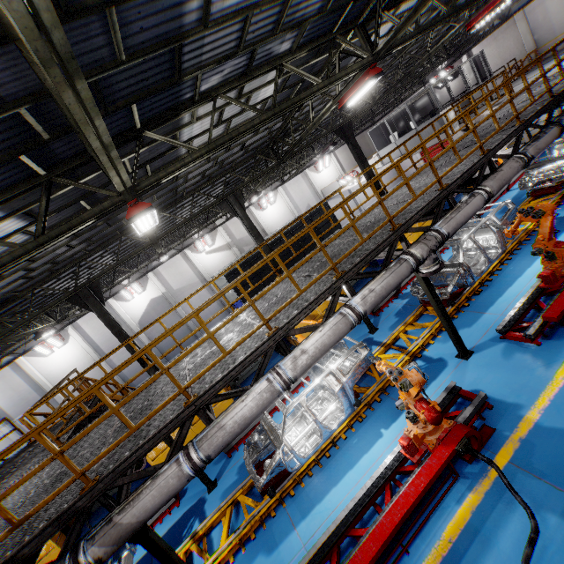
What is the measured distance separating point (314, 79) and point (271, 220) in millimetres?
23760

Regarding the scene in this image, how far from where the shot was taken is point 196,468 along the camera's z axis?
4.73 m

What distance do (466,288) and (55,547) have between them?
18058 mm

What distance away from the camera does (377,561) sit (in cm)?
516

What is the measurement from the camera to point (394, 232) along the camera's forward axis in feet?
22.6

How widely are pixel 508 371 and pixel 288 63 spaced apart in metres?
9.19

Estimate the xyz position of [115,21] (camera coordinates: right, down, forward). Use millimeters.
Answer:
(-2012, -3154, 3416)

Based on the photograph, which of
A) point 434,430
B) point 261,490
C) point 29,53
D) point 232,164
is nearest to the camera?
point 29,53

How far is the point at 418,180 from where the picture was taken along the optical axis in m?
10.4

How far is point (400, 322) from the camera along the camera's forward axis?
10992 mm

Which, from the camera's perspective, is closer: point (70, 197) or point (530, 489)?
point (530, 489)

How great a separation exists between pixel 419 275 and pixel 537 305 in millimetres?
3661

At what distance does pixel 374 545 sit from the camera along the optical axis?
4.86 m

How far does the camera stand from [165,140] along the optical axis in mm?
6012

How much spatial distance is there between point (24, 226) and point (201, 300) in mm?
21960

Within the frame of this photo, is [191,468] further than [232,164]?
No

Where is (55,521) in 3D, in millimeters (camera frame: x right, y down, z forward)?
(-3637, 3835, 4520)

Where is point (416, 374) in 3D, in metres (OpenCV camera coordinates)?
(2.58, 1.78, 5.41)

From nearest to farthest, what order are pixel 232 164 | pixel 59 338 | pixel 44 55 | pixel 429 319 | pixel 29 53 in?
pixel 44 55
pixel 29 53
pixel 429 319
pixel 232 164
pixel 59 338

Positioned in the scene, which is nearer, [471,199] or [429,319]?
[471,199]

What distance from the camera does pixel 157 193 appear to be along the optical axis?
10.7 meters

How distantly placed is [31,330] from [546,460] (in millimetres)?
20258

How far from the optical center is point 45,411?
938 inches
